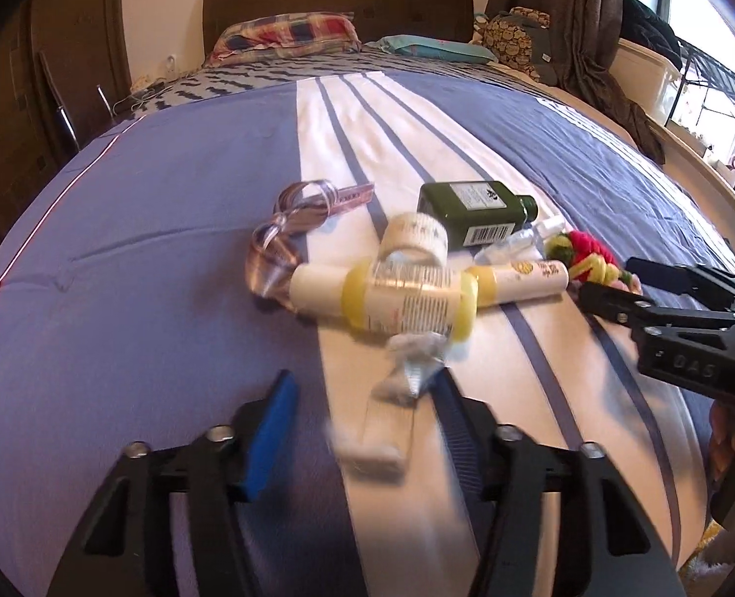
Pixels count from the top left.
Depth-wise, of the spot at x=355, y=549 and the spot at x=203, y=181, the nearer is the spot at x=355, y=549.
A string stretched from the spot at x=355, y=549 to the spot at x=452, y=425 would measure 5.7 cm.
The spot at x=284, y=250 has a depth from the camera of 14.3 cm.
